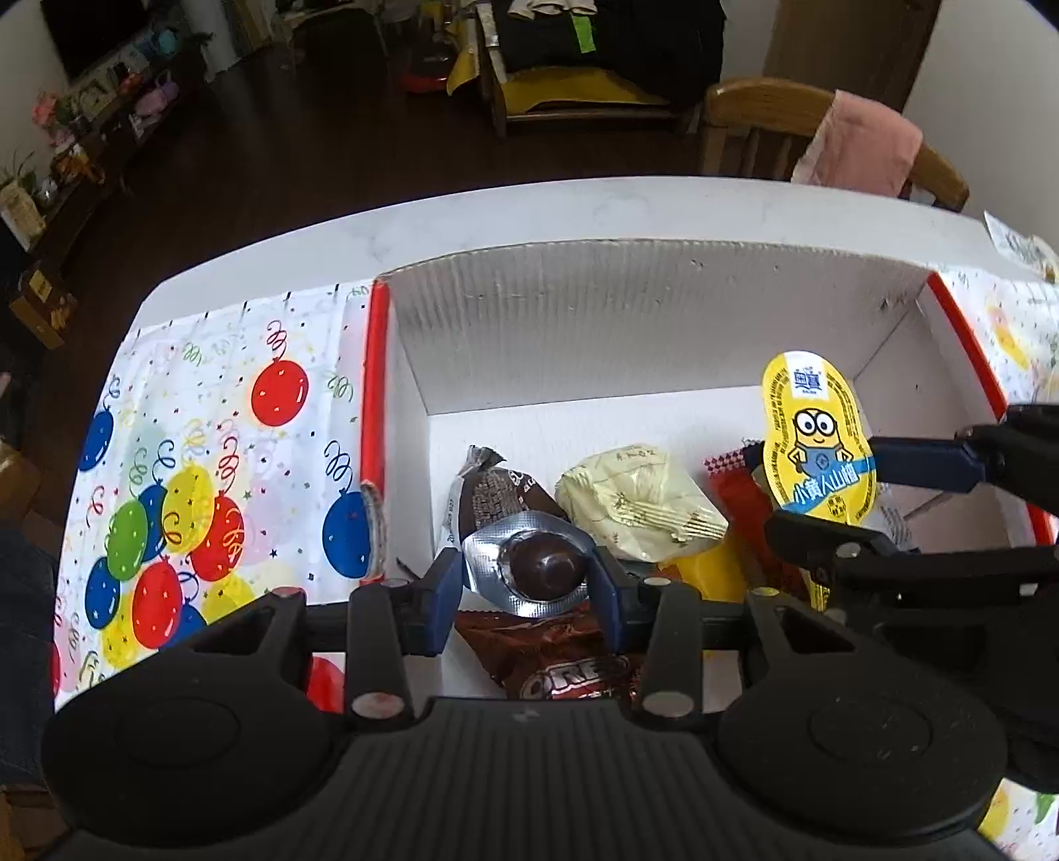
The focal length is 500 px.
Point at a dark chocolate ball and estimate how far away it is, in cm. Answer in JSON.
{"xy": [546, 563], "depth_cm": 15.1}
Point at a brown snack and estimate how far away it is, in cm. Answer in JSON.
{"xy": [538, 659], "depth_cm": 15.5}
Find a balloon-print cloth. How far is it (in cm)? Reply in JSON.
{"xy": [218, 482], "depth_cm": 25.6}
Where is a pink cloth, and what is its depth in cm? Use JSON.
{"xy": [866, 148], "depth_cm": 48.3}
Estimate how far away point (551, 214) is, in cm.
35.0
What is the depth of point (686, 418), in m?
0.267
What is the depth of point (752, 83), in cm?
46.0
